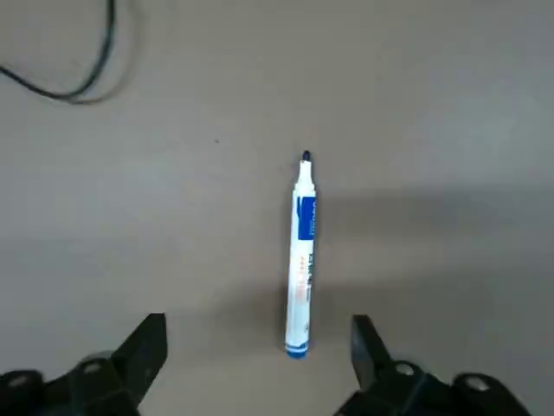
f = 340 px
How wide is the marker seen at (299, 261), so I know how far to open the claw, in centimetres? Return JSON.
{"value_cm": 1.7}
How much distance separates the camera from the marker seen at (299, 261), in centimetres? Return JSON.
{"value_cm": 22.0}
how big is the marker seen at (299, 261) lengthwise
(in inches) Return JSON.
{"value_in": 5.4}
